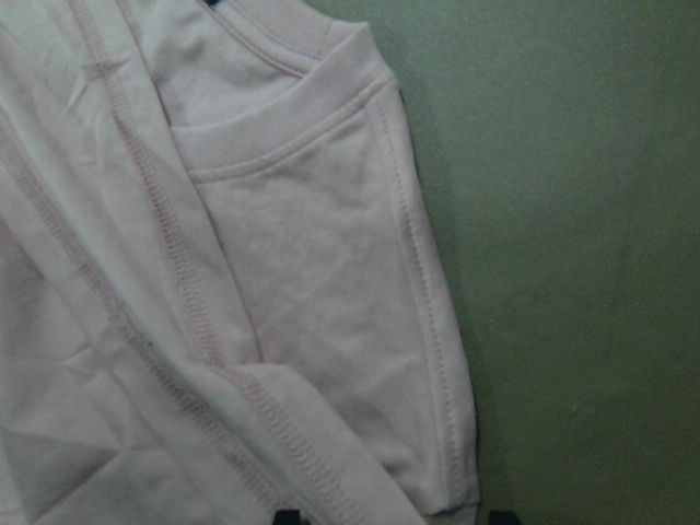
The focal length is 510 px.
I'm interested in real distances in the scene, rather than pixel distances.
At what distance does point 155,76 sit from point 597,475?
0.197 meters

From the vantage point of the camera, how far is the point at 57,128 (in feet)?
0.644

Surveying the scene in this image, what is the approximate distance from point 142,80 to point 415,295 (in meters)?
0.129

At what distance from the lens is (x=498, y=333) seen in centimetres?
14.9

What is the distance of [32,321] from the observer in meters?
0.189

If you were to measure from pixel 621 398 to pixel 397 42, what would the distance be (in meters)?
0.127

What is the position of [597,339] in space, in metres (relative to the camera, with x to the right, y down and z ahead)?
(0.069, 0.022, 0.142)

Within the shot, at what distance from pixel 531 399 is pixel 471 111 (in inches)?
3.49

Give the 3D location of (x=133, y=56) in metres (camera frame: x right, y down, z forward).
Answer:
(-0.082, -0.077, 0.191)

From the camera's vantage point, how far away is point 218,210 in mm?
177

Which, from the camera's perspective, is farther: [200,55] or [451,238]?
[200,55]

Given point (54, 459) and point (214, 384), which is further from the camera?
point (54, 459)

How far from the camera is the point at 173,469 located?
6.67 inches

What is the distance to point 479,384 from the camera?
0.149m

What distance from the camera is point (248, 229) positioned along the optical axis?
173 millimetres

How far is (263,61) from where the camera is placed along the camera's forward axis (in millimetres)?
177

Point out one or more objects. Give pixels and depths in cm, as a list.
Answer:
- sleeve hem (438, 383): 15.0 cm
